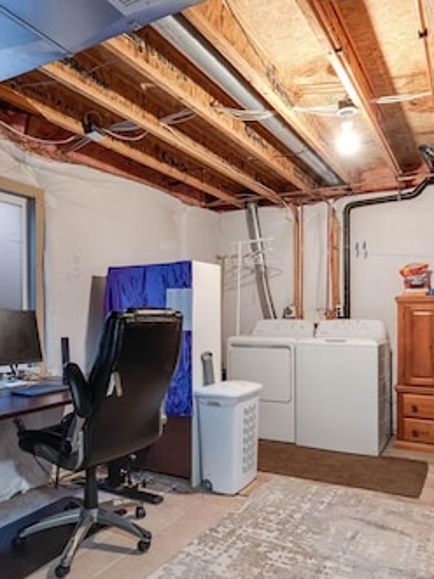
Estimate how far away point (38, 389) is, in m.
2.61
